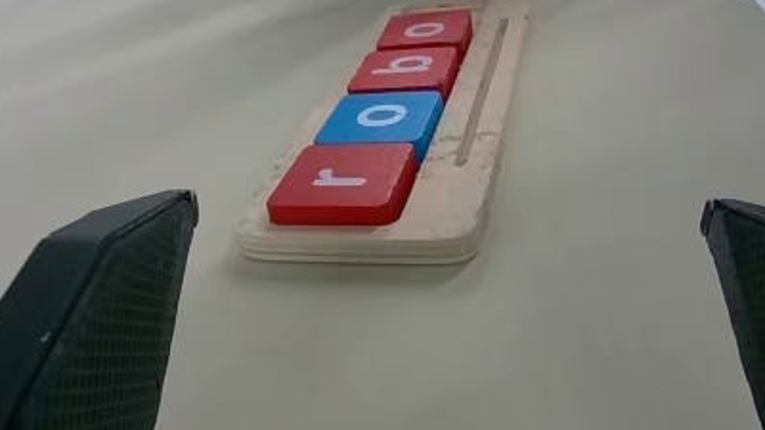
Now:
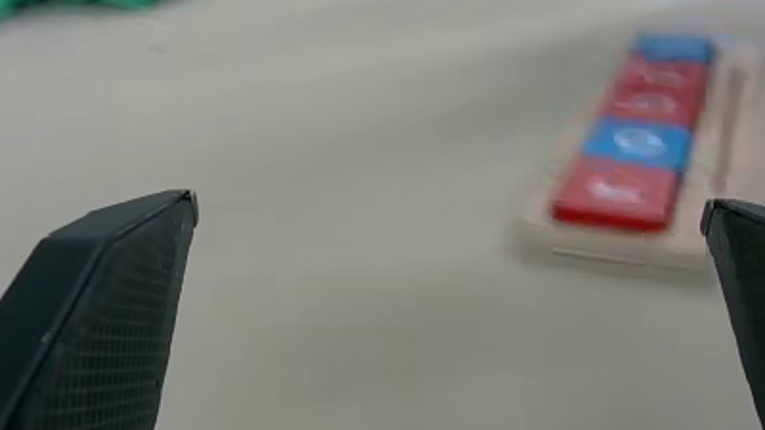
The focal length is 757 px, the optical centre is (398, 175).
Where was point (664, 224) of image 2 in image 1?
[394, 211]
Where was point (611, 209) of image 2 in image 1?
[333, 202]
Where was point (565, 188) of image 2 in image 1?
[284, 187]
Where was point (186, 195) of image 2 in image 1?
on the gripper
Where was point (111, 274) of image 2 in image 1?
on the gripper
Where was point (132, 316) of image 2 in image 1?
on the gripper
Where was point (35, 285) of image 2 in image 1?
on the gripper
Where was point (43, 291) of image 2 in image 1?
on the gripper
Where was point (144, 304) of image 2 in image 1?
on the gripper
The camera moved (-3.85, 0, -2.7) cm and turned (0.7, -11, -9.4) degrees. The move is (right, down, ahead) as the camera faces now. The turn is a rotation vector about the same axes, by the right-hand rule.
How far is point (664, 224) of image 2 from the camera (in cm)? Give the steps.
Same point in image 1: (394, 211)
Lens distortion: small
Without the rotation = (394, 211) rotated by (-0.7, 11, 9.4) degrees = (534, 232)
Parallax in x = 534 - 664 = -130 px
Pixels from centre = 534 - 398 = 136 px
Depth = (focal length * move right - pixels from centre * move ahead) / parallax = (757 * (-3.85) - 136 * (-2.7)) / (-130) = (-2914.45 - (-367.2)) / (-130) = -2547.25 / (-130) = 19.6 cm
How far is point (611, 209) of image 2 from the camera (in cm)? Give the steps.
Same point in image 1: (333, 202)
Lens distortion: small
Without the rotation = (333, 202) rotated by (-0.7, 11, 9.4) degrees = (474, 212)
Parallax in x = 474 - 611 = -137 px
Pixels from centre = 474 - 398 = 76 px
Depth = (focal length * move right - pixels from centre * move ahead) / parallax = (757 * (-3.85) - 76 * (-2.7)) / (-137) = (-2914.45 - (-205.2)) / (-137) = -2709.25 / (-137) = 19.8 cm
